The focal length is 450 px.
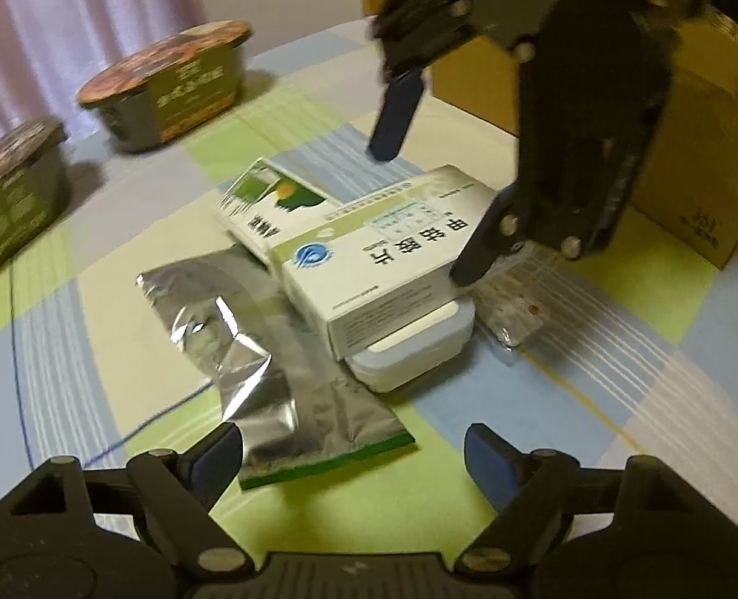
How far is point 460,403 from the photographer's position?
22.8cm

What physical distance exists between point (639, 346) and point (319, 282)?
0.192 metres

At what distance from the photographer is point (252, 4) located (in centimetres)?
90.8

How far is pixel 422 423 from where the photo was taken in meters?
0.223

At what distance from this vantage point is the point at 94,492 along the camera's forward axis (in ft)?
0.257

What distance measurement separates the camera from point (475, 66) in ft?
1.217

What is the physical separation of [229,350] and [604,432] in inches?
7.51

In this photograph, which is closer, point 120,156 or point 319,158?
point 319,158

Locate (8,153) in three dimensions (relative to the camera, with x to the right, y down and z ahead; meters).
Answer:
(-0.343, -0.146, 0.316)

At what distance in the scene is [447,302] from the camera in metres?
0.208

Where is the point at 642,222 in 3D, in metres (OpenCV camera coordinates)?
(0.214, -0.063, 0.305)

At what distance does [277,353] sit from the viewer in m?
0.195

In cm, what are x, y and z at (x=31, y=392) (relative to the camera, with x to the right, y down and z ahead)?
(-23.7, 6.3, 24.9)

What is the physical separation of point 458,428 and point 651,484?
146mm

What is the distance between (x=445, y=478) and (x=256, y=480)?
90mm

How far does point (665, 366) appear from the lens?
226mm

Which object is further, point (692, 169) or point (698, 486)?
point (692, 169)

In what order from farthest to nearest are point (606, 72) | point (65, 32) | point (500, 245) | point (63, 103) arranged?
point (63, 103) > point (65, 32) > point (500, 245) > point (606, 72)

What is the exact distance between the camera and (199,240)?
33.0 cm

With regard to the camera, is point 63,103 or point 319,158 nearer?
point 319,158

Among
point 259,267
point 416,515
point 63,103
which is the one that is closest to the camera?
point 416,515

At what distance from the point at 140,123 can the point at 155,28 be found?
1.054m

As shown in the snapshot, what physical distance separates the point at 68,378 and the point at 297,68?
1.518ft
